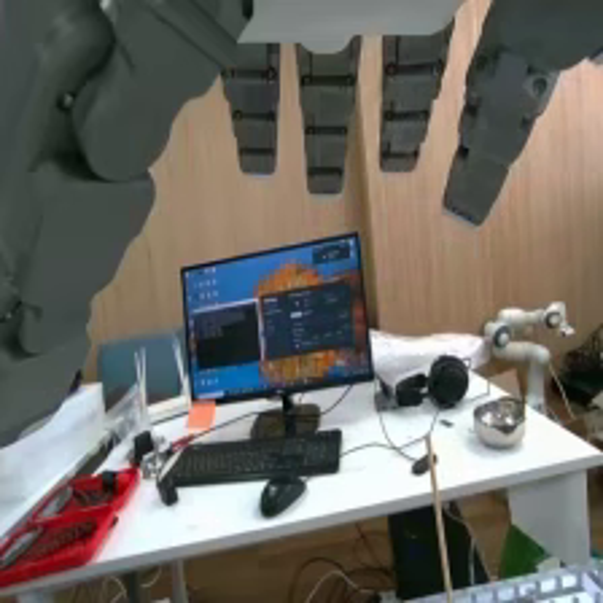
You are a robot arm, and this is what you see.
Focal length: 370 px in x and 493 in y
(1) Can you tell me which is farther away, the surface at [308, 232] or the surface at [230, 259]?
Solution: surface at [308, 232]
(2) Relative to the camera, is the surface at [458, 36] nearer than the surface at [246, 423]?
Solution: No.
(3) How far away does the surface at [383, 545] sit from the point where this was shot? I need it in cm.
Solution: 179.8
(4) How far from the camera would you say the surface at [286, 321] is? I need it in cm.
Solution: 108.8
